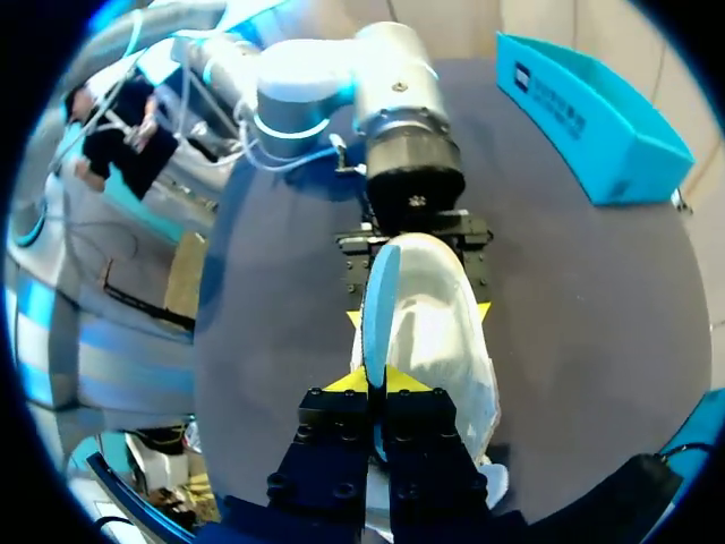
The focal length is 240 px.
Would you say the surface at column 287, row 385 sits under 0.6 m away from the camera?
Yes.
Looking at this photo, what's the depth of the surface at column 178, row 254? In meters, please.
Approximately 1.655 m.
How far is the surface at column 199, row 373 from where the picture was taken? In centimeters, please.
I'd say 27.7 cm.
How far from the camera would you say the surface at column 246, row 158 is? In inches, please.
17.6 in or so.
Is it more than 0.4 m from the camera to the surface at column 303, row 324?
No.
